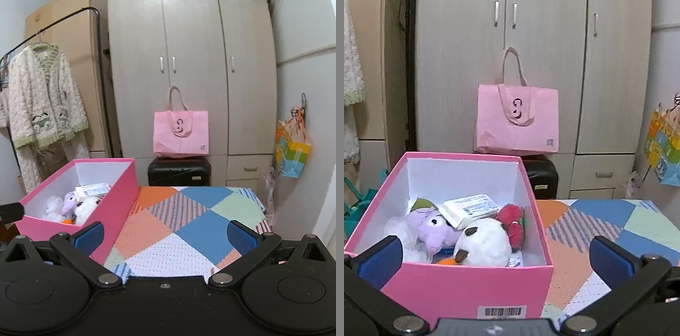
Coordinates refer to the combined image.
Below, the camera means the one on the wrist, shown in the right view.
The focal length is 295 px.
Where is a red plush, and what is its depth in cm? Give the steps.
Pixel: (513, 220)
Endpoints: (504, 206), (523, 240)
Size in pixels = √((523 - 504)² + (240 - 206)²) = 39 px
Physical size ≈ 5.8 cm
Distance = focal length · physical size / size in pixels = 295 · 5.8 / 39 = 43.9 cm
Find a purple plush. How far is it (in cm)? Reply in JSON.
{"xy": [432, 230], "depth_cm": 38.4}
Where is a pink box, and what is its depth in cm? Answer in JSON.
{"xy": [450, 281], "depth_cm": 25.8}
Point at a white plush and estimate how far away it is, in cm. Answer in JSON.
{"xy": [485, 244], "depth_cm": 35.3}
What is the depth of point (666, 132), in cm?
97.0
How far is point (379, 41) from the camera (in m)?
1.128
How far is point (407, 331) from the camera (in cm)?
5.7
